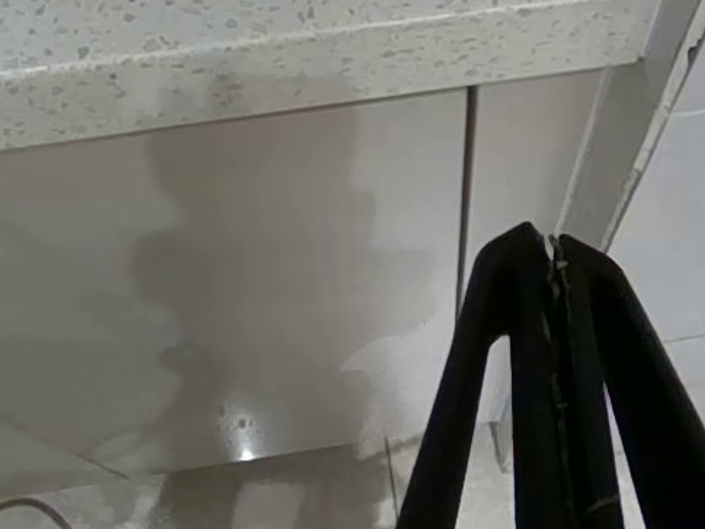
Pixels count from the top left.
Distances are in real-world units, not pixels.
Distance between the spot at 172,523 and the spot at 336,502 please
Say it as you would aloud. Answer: One hundred ninety-three millimetres
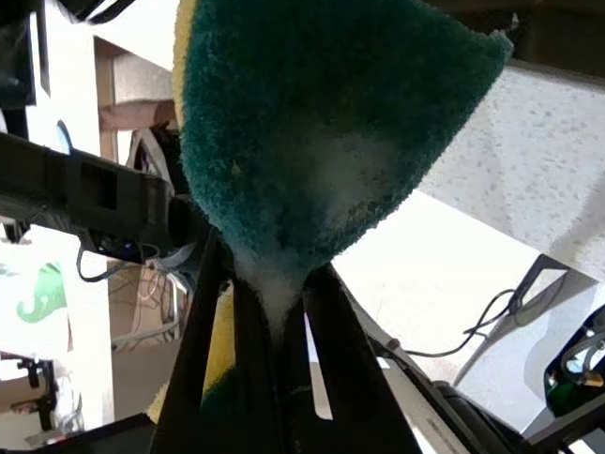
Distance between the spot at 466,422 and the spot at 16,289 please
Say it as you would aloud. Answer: One thousand four hundred eighty-two millimetres
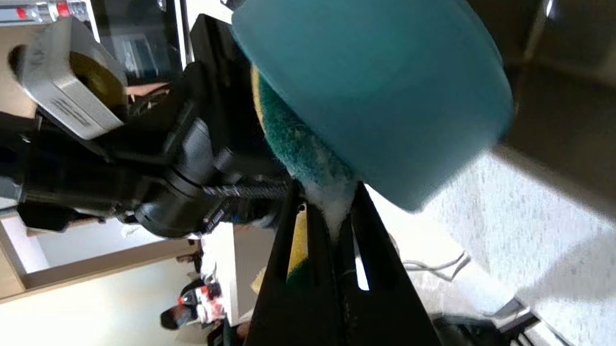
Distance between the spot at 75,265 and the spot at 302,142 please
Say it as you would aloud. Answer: Four thousand six hundred ninety-three millimetres
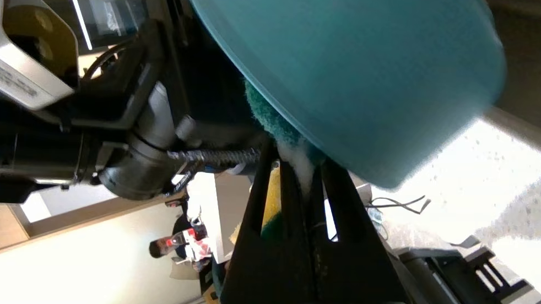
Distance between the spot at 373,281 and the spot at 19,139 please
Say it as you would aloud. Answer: Two hundred sixty-two millimetres
